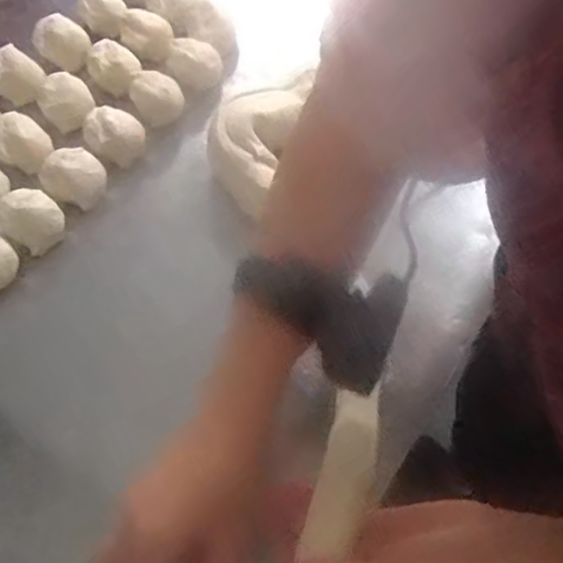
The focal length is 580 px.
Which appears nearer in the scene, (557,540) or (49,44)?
(557,540)

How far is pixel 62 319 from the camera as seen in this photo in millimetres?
487

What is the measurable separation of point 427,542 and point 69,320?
13.04 inches

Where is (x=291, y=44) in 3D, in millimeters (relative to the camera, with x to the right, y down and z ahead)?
(22, -475, 1196)

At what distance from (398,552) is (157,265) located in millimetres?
316

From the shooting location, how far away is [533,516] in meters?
0.32

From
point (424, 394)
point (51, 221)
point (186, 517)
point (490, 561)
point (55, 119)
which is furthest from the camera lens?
point (55, 119)

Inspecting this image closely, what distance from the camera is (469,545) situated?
0.992 ft

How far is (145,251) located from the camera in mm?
518

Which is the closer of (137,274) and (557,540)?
(557,540)

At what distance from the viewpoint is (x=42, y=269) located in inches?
19.36

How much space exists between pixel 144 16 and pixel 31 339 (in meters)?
0.35

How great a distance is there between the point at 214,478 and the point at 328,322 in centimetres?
11.7

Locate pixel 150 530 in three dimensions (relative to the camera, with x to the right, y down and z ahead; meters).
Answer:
(-0.075, 0.143, 0.333)

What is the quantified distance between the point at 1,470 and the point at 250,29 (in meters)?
0.91

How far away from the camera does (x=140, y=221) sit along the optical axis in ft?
1.73

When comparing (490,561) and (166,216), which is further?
(166,216)

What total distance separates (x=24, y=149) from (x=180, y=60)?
16.9 centimetres

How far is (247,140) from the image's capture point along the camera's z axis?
1.666 feet

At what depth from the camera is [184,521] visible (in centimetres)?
34.0

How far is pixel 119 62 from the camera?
569 mm

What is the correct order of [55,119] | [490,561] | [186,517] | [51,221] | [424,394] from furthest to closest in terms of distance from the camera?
[55,119] → [51,221] → [424,394] → [186,517] → [490,561]

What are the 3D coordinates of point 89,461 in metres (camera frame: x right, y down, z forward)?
(-0.163, 0.153, 0.496)
